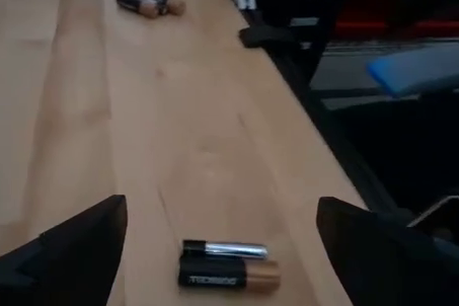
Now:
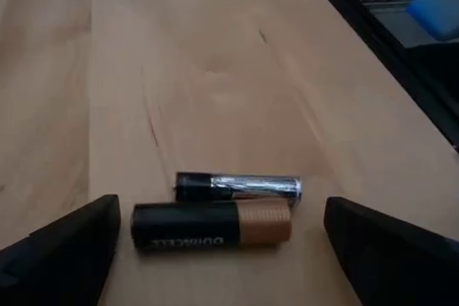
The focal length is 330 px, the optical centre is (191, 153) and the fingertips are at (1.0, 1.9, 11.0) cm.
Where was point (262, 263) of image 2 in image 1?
[261, 303]
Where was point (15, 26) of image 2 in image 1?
[52, 109]
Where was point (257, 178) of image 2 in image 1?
[238, 245]
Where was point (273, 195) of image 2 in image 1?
[250, 256]
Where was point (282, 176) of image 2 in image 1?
[254, 244]
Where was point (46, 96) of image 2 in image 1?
[82, 172]
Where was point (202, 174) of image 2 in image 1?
[200, 241]
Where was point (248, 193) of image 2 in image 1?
[234, 255]
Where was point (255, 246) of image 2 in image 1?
[256, 291]
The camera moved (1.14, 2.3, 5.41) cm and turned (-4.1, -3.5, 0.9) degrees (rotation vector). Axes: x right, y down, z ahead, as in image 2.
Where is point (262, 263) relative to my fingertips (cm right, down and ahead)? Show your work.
Same point in image 1: (261, 303)
Lens distortion: too large to triangulate
Estimated depth ≈ 10.1 cm
Right of the camera = (x − centre x) × depth ÷ focal length = (262 − 191) × 10.1 ÷ 330 = 2.2 cm
Down from the camera = (y − centre y) × depth ÷ focal length = (263 − 153) × 10.1 ÷ 330 = 3.4 cm
From the fingertips = (right, down, depth) − fingertips = (2.2, 3.4, 10.1) − (1.0, 1.9, 11.0) = (1.2, 1.5, -0.9) cm
Between the fingers? maybe
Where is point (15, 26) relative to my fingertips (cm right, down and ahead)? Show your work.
Same point in image 1: (52, 109)
Lens distortion: small
With the camera's turn undone = (52, 109) rotated by (4.1, 3.5, -0.9) degrees = (73, 88)
Shift in y = 88 − 26 = 62 px
Pixels from centre = 88 − 153 = -65 px
Depth = (focal length × move down − pixels from centre × move ahead) ÷ shift = (330 × 2.3 − (-65) × 5.41) ÷ 62 = (759 − (-351.65)) ÷ 62 = 1110.65 ÷ 62 = 17.9 cm
Right of the camera ≈ -9.7 cm
Down from the camera ≈ -6.9 cm
From the fingertips = (right, down, depth) − fingertips = (-9.7, -6.9, 17.9) − (1.0, 1.9, 11.0) = (-10.7, -8.8, 6.9) cm
Between the fingers? no
